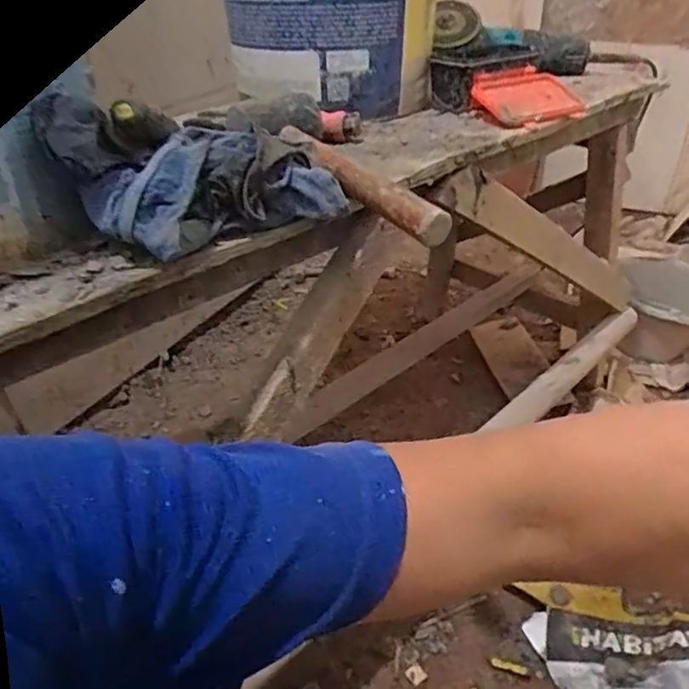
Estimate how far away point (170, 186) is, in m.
0.436
